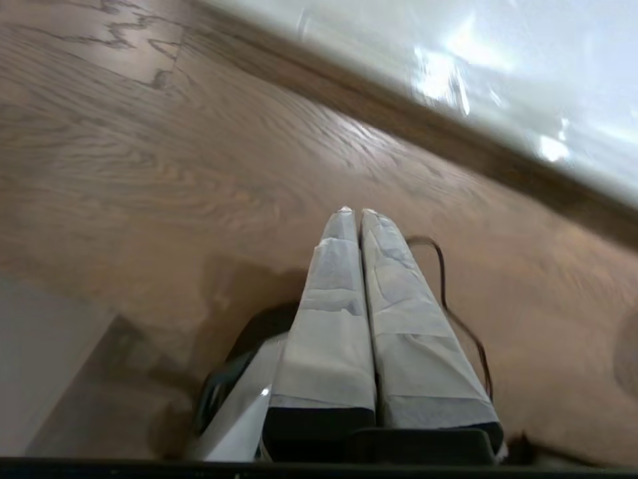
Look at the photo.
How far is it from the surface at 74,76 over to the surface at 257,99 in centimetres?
~34.5 cm

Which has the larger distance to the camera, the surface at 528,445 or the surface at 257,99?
The surface at 528,445

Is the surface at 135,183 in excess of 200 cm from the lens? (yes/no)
No

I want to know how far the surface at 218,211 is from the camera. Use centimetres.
~93.3 cm

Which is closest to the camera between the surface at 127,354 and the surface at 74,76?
The surface at 74,76

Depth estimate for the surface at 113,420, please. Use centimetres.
~108.8 cm

